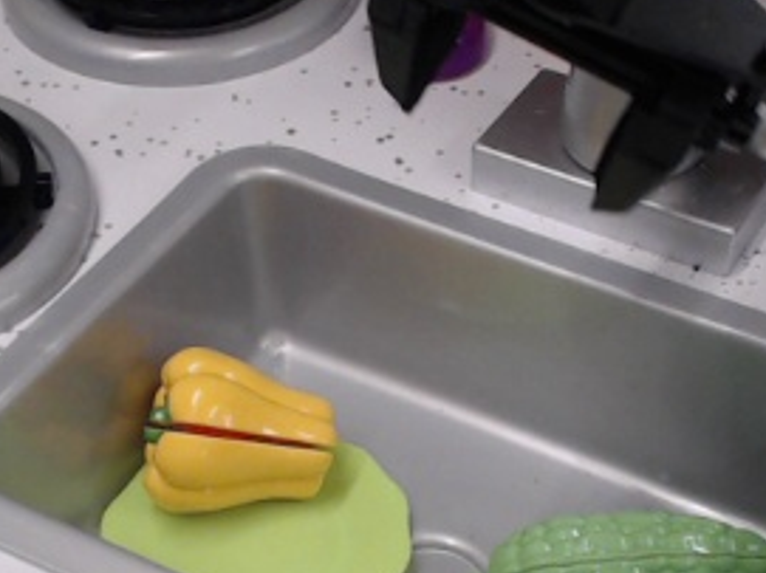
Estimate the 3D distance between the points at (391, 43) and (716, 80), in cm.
7.6
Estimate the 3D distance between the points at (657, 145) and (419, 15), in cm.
5.9
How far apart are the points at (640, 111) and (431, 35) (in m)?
0.056
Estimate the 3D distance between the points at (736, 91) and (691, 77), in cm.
1.1
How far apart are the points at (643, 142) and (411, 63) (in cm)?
5.8
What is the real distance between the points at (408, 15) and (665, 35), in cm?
5.9
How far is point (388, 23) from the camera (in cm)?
38.6
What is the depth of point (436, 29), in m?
0.398
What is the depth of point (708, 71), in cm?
36.5
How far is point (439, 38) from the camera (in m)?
0.408
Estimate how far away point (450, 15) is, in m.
0.407
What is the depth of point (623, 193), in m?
0.402
